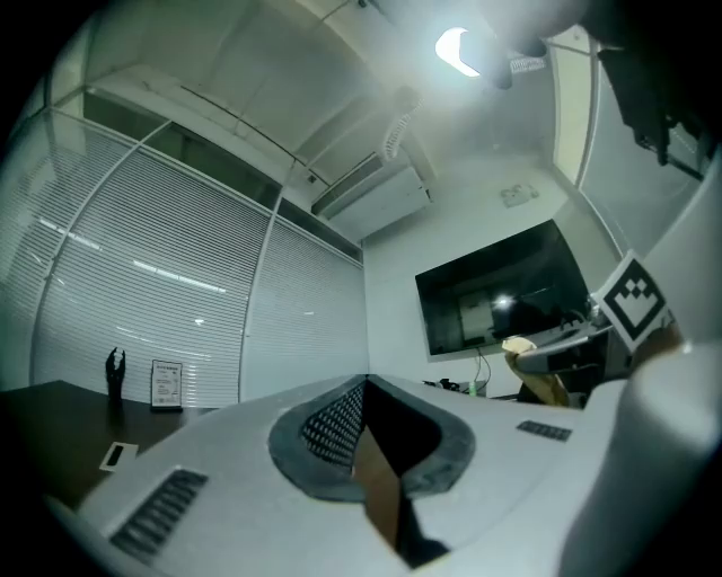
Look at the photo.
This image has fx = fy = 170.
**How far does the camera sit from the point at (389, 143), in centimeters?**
approximately 110.5 cm

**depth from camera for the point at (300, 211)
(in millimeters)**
approximately 1646 mm

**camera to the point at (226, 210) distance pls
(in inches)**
approximately 39.1 in

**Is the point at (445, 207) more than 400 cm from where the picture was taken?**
no

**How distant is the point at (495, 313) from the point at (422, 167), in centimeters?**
approximately 193.6 cm

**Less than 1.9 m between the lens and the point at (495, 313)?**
yes

